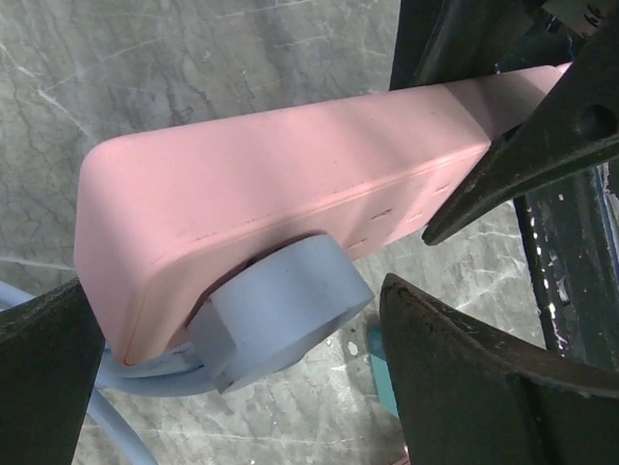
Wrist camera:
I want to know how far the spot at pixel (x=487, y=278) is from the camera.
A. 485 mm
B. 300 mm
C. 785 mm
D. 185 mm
B
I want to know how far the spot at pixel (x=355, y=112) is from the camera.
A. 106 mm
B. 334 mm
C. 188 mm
A
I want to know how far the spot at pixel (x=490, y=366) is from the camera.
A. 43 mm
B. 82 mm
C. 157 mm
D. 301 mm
B
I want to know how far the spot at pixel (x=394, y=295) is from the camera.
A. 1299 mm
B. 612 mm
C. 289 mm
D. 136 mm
D
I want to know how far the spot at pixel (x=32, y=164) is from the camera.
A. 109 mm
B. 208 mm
B
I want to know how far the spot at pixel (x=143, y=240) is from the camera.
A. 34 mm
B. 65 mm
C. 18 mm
B
